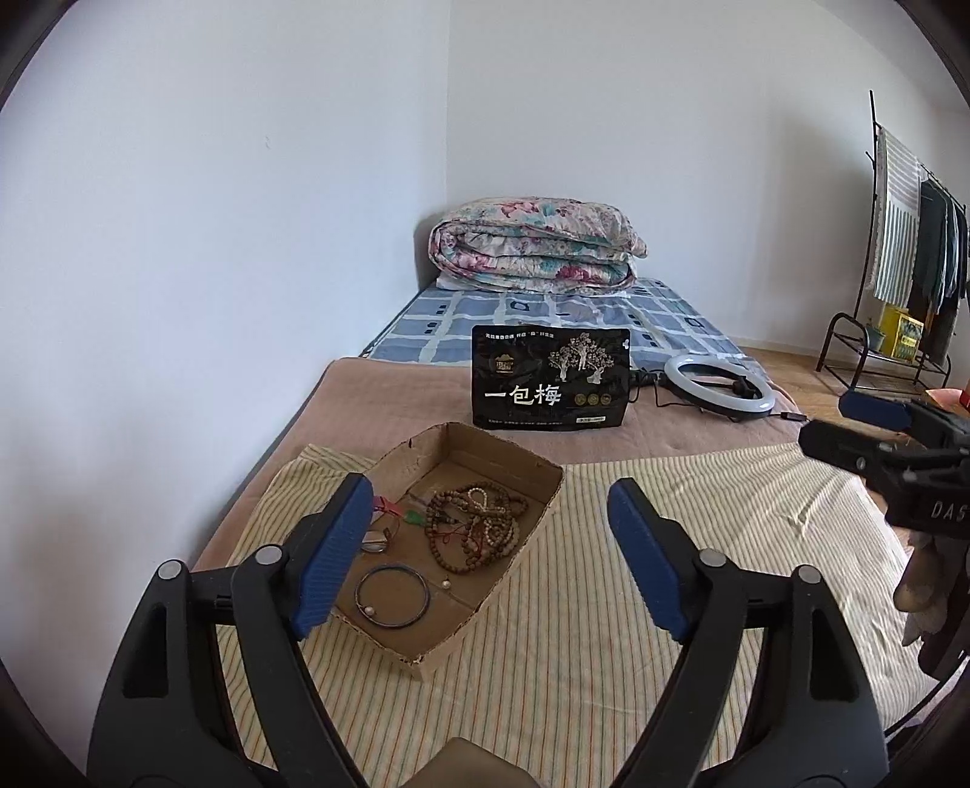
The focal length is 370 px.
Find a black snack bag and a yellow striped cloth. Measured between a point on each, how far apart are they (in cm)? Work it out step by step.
Black snack bag: pixel (533, 376), depth: about 53.2 cm
Yellow striped cloth: pixel (557, 679), depth: about 23.2 cm
Gap in the image plane: about 25.5 cm
Depth gap = 53.2 - 23.2 = 30.0 cm
Straight-line distance = sqrt(gap in the image plane^2 + depth gap^2) = sqrt(25.5^2 + 30.0^2) = 39.4 cm
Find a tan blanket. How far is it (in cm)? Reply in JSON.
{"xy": [365, 406], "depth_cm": 59.0}
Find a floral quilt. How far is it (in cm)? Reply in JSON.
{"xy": [523, 244], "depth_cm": 118.2}
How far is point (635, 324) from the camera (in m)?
1.022
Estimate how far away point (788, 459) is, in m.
0.451
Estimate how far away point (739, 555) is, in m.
0.321
